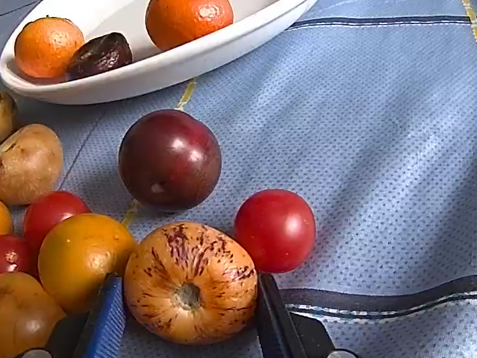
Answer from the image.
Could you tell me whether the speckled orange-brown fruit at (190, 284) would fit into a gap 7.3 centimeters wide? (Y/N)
Y
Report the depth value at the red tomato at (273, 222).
around 12.4 centimeters
